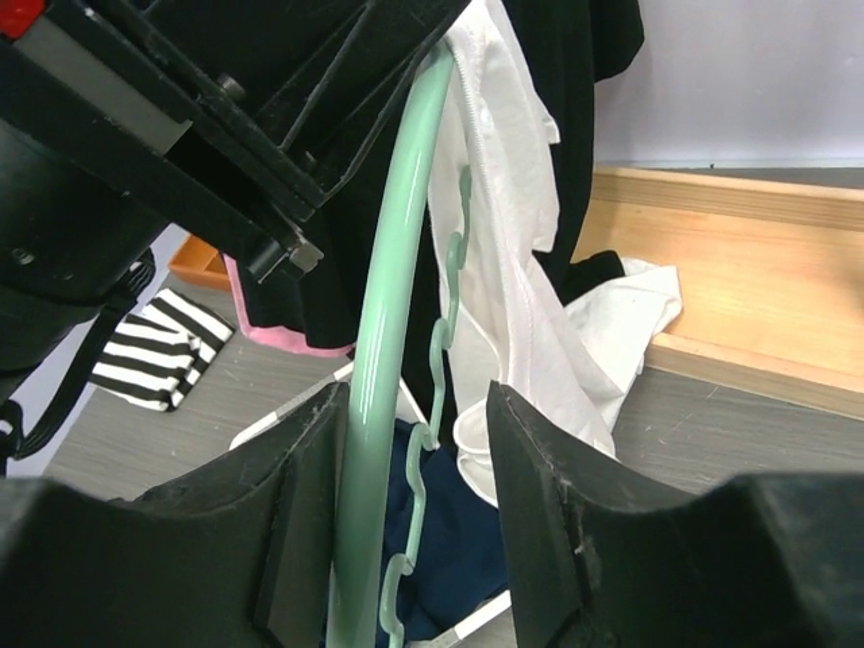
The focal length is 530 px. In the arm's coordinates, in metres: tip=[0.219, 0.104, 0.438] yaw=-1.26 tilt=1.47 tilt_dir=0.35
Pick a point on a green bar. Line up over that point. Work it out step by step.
Green bar: pixel (353, 620)
Going straight down, the gripper lands at: (417, 393)
Error right in the picture ≈ -0.012 m
Error up in the picture ≈ -0.057 m
Picture right, in the arm's axes = (cos(yaw), sin(yaw)) = (cos(-1.26), sin(-1.26)) = (0.306, -0.952)
Picture up, in the arm's axes = (-sin(yaw), cos(yaw)) = (0.952, 0.306)
Move = error right × picture right + error up × picture up = -0.012 × (0.306, -0.952) + (-0.057) × (0.952, 0.306) = (-0.058, -0.006) m
Goal = tip + move = (0.219, 0.104) + (-0.058, -0.006) = (0.161, 0.098) m
Length of the move = √((-0.058)² + (-0.006)²) = 0.058 m
Lined up before the move (within 0.02 m)? 0.058 ≥ 0.02, so no
